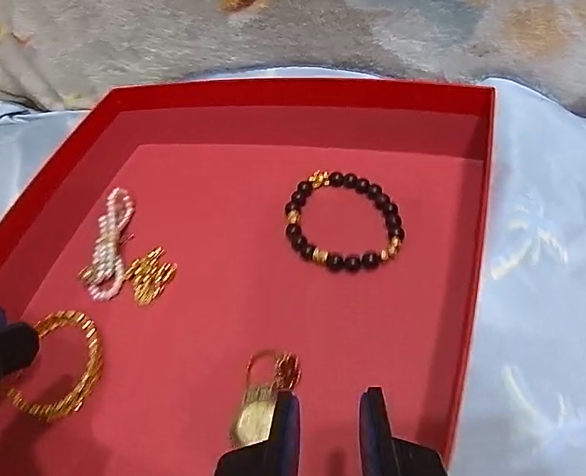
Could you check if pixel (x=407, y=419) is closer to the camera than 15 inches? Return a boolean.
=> True
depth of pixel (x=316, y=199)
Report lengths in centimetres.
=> Roughly 27.4 centimetres.
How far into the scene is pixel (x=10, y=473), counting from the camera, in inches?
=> Roughly 7.7 inches.
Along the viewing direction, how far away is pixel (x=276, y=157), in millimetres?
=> Roughly 304 millimetres.
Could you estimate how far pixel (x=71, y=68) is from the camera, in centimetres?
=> Roughly 44.1 centimetres.
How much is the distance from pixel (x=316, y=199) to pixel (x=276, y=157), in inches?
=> Roughly 1.8 inches.
